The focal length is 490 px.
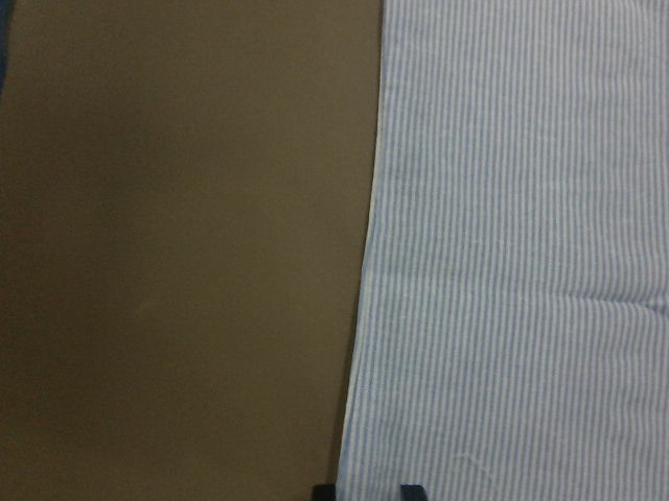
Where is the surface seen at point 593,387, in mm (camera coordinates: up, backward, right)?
(-46, -165, 88)

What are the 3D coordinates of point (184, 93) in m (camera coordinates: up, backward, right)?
(0.058, -0.176, -0.055)

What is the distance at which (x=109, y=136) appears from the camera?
17.2 cm

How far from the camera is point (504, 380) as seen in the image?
16.4cm

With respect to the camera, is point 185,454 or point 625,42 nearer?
point 185,454

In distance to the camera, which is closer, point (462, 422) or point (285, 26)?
point (462, 422)

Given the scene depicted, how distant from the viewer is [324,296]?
0.17m

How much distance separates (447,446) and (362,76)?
0.13 metres

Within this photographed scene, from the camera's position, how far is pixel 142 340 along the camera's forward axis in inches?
6.39

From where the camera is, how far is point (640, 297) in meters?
0.17

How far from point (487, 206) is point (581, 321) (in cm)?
5.1

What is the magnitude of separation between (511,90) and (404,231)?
6.9cm

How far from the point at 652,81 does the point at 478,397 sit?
5.43 inches

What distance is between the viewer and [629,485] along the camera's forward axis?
0.525ft

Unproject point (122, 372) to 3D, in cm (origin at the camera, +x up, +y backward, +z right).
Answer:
(-3.9, -16.0, -7.0)

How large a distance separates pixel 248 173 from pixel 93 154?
5.5 centimetres

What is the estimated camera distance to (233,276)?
0.17m

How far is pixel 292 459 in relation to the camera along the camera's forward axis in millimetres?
159

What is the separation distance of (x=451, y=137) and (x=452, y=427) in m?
0.10

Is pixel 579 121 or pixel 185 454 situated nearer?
pixel 185 454

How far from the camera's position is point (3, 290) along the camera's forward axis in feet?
0.53
